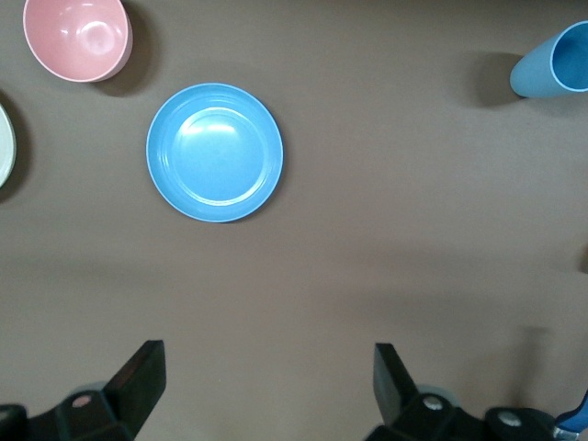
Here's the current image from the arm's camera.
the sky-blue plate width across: 19.9 cm
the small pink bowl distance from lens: 49.8 cm
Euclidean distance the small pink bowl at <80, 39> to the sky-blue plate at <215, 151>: 24.2 cm
